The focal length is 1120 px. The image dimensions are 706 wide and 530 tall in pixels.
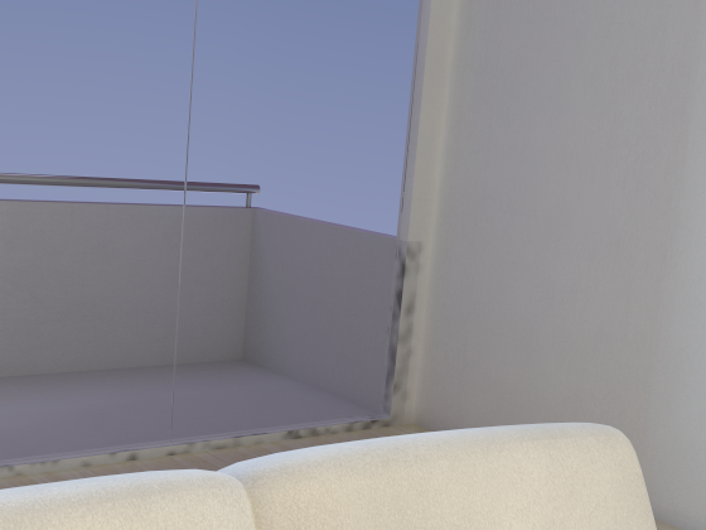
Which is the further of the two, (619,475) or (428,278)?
(428,278)

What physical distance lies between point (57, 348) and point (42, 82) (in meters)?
0.85

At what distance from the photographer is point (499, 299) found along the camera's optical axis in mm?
4297

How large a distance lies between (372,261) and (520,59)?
0.96 m

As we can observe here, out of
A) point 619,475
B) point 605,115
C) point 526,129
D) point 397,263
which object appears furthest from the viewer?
point 397,263

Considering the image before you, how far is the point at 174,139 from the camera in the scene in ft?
12.6

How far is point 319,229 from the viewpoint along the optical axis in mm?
4273

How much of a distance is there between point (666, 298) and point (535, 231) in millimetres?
630

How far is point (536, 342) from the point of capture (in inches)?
163

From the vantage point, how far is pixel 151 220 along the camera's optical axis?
12.6 feet

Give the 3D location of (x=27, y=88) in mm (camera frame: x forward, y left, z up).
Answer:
(3498, 995, 535)

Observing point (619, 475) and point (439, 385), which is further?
point (439, 385)

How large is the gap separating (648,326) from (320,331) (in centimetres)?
128

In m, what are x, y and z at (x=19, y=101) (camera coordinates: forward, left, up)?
(3.49, 1.02, 0.50)

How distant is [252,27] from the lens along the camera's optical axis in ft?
13.0

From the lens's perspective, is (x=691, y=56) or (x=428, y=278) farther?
(x=428, y=278)

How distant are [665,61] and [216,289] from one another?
5.67 ft

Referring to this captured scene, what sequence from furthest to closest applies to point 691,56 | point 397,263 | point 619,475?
point 397,263 > point 691,56 > point 619,475

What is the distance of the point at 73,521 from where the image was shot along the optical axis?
1.02 meters

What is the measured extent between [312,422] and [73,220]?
1293 millimetres

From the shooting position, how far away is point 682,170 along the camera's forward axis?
12.0 feet

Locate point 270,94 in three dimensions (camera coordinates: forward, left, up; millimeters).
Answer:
(4046, 293, 606)

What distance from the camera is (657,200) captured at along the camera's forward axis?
3.73 meters
